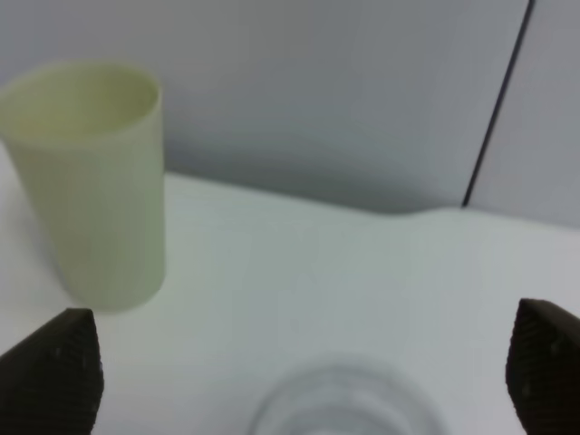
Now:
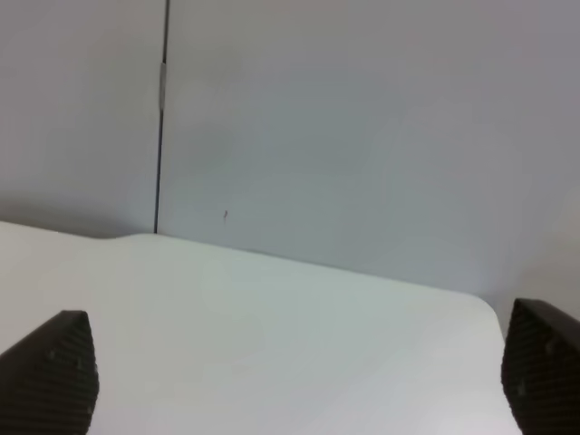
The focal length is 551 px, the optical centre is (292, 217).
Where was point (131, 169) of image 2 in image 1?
[454, 94]
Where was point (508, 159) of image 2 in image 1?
out of view
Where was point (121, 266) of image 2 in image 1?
[439, 255]
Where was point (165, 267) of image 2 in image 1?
[505, 257]
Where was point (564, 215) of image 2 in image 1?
out of view
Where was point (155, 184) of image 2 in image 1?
[488, 120]
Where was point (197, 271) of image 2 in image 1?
[557, 264]
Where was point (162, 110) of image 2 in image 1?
out of view
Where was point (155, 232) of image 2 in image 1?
[463, 205]
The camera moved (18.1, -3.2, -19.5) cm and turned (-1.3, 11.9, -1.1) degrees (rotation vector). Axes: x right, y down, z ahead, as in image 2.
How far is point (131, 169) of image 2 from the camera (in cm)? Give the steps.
Same point in image 1: (454, 94)
Lens distortion: small
With the camera's turn undone = (454, 94) rotated by (1.3, -11.9, 1.1) degrees = (338, 88)
Disparity in x = 338 - 131 = 207 px
Pixels from centre = 338 - 292 = 46 px
Depth = (focal length · move right - pixels from centre · move ahead) / disparity = (551 · 18.1 - 46 · (-19.5)) / 207 = (9973.1 - (-897)) / 207 = 10870.1 / 207 = 52.5 cm
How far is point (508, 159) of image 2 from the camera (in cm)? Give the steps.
Same point in image 1: out of view, so can't triangulate
Estimated depth ≈ 48.1 cm
